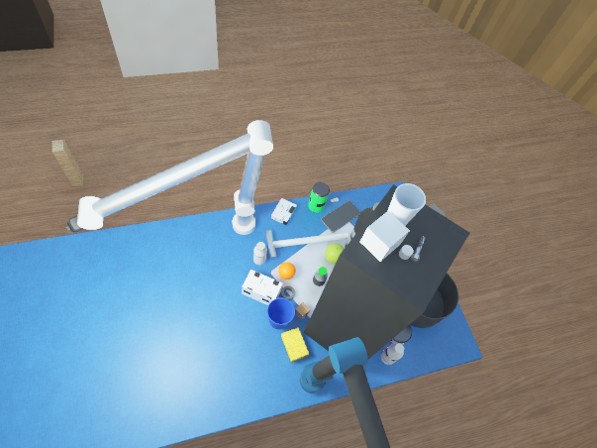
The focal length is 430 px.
From the viewpoint of this shot, is the bottle located at (392, 353) under 2 ft away?
no
How far away from the viewer does the can located at (319, 197) sit, in feet? Digits only.
5.3
farther from camera: the sponge located at (294, 345) than the spot at pixel (410, 174)?
no
Estimate the distance that separates the cup located at (280, 312) and the can located at (319, 197). Use feet. Digits only.
1.5
Which is the more faraway one, the spot at pixel (32, 402) or the spot at pixel (304, 179)?
spot at pixel (304, 179)
From the viewpoint of this shot, is the spot at pixel (479, 389) under 10 ft away?
yes
